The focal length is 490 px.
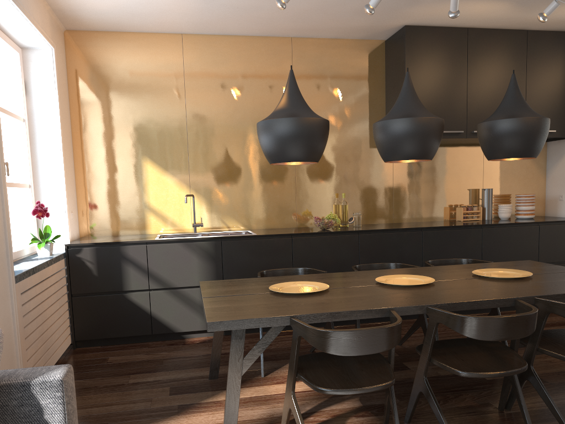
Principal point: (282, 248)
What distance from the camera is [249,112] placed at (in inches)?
191

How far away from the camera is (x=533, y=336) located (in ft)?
8.35

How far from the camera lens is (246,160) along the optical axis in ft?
16.1

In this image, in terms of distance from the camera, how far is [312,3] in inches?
158

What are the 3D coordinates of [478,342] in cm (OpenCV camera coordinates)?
(106, 51, 265)

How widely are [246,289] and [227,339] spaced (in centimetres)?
144

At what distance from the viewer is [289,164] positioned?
2917 mm

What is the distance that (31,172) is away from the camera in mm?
4054

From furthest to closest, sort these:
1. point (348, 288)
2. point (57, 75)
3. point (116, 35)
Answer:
point (116, 35), point (57, 75), point (348, 288)

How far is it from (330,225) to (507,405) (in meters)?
2.29

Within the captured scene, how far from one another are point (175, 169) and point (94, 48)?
1.31 metres

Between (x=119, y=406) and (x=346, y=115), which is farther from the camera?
(x=346, y=115)

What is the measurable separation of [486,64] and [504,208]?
1507 millimetres

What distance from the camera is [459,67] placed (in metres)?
4.74

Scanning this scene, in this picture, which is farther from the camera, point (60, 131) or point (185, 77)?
point (185, 77)

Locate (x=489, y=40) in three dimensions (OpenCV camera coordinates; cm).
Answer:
(203, -204, 478)

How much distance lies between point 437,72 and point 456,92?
277 mm

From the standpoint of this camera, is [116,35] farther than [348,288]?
Yes

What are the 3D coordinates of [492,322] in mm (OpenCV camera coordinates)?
(934, 329, 2172)

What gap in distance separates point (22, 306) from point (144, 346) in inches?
51.4

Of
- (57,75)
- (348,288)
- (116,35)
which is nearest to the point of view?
(348,288)

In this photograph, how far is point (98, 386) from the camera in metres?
3.27

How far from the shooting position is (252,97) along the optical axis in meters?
4.85
